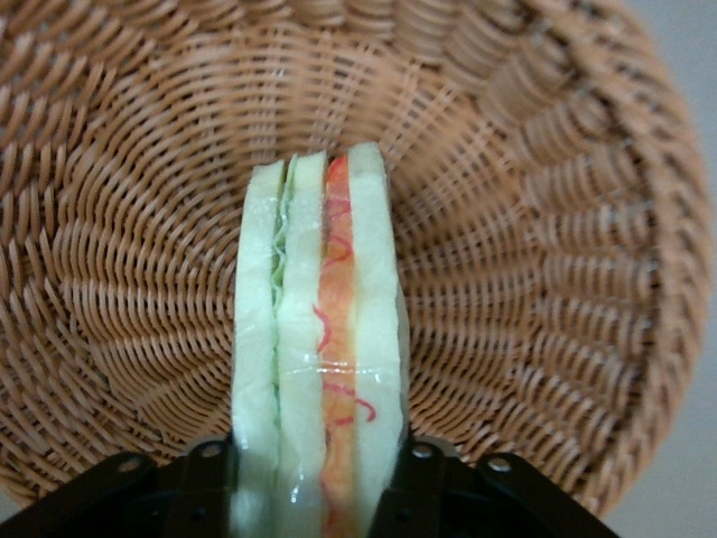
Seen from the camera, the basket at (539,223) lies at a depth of 17 cm.
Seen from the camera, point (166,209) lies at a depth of 18 cm.
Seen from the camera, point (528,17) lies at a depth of 12 cm.
